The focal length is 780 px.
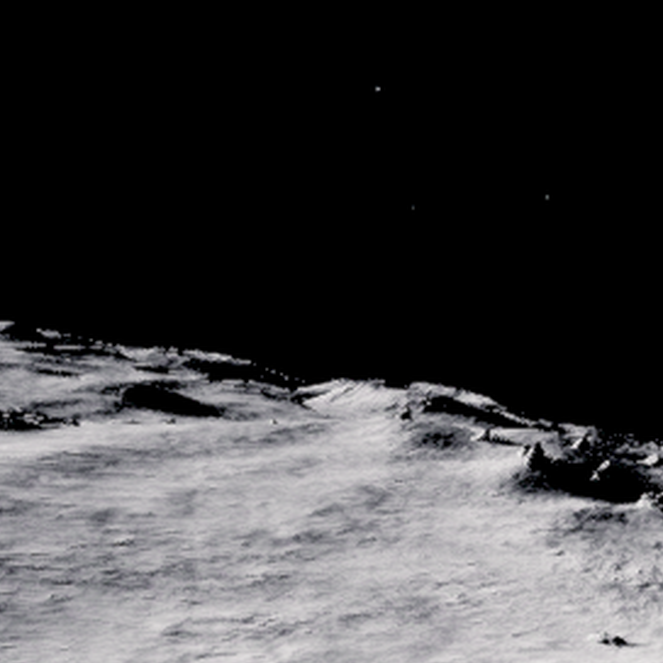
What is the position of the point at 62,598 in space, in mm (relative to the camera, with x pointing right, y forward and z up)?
(-12786, 34678, -12812)

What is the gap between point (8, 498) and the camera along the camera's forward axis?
57.3 meters

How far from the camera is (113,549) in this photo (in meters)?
46.4

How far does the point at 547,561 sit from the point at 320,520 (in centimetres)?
1879

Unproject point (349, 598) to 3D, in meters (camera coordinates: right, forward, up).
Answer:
(1.06, 42.91, -15.62)

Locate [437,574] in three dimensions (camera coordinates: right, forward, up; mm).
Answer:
(6954, 49437, -16240)

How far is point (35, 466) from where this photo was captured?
249 ft

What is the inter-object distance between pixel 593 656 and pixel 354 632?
35.8 feet

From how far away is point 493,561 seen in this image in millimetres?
53238

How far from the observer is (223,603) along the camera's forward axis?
3862 cm

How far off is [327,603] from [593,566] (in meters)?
21.4

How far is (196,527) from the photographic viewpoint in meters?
57.1

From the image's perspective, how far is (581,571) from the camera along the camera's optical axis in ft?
168

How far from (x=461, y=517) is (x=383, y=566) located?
19.8m

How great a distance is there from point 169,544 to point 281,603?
13.0 metres

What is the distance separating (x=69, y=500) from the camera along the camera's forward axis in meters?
61.0

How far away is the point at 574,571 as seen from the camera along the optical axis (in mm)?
51078
